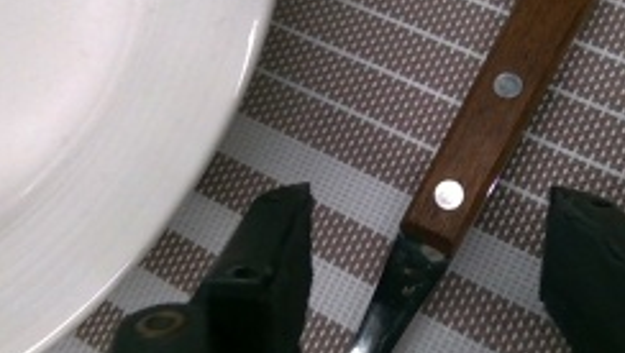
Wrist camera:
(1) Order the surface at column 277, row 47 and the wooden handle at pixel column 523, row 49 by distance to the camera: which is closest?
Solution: the wooden handle at pixel column 523, row 49
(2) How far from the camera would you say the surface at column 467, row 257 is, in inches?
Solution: 4.9 inches
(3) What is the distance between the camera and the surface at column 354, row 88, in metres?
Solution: 0.140 metres
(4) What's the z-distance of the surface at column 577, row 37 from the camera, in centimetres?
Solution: 12.9 centimetres
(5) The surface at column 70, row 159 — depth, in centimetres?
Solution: 14.0 centimetres
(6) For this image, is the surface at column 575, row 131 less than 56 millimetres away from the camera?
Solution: nope
